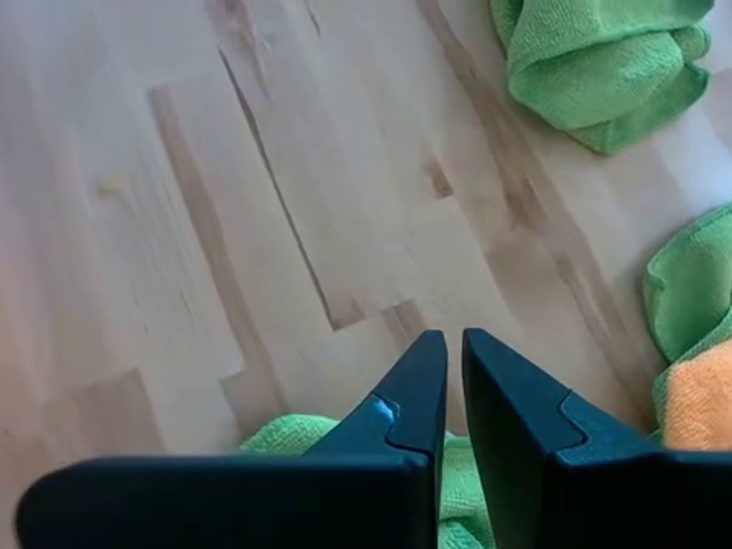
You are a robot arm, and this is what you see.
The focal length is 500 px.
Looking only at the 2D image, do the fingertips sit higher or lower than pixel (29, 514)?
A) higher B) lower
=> A) higher
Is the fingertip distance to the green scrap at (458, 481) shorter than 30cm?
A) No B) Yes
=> B) Yes
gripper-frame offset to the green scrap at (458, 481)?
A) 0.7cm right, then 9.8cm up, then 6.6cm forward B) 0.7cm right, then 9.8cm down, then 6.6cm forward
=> B) 0.7cm right, then 9.8cm down, then 6.6cm forward
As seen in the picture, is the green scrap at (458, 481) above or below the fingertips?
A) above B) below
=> B) below
